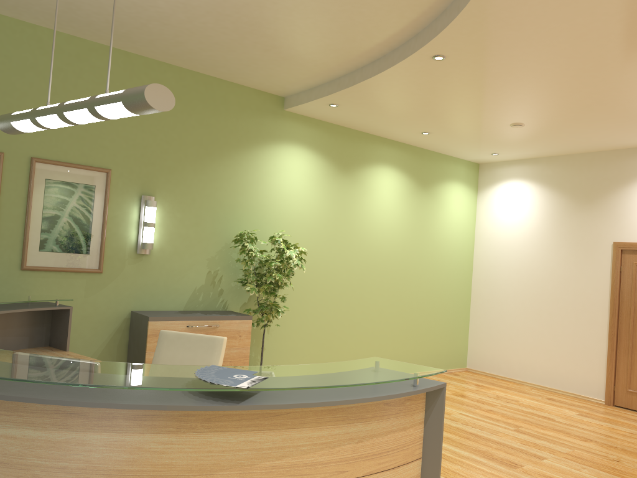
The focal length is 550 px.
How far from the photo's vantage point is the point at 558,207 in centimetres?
788

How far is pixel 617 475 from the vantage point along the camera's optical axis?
4603mm

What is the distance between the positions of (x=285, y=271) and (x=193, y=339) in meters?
2.35

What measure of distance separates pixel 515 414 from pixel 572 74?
12.4 ft

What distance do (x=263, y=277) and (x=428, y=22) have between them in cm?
323

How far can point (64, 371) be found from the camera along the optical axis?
2.03 m

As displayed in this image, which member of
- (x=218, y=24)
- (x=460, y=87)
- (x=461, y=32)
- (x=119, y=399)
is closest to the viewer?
(x=119, y=399)

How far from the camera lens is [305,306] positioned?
680 centimetres

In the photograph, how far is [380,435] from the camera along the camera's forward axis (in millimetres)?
2355

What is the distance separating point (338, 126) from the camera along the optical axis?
7084 mm

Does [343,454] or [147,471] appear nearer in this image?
[147,471]

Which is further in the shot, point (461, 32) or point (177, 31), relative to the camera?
point (177, 31)

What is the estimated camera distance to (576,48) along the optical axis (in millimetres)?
4191

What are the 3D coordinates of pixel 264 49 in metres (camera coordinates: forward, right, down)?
(5.07, -0.50, -1.74)

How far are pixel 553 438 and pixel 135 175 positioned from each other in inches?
193

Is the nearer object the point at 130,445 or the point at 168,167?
the point at 130,445

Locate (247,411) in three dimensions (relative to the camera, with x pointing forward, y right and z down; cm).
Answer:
(205, -26, 64)

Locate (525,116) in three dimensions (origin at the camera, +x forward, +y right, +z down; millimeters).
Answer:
(6100, 2294, -1352)

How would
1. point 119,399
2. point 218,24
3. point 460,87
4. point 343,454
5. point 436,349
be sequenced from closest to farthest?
point 119,399, point 343,454, point 218,24, point 460,87, point 436,349

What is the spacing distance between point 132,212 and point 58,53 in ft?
5.16

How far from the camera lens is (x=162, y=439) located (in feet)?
6.47

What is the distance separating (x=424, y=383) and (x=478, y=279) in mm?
6598

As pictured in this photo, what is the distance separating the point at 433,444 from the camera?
259 centimetres
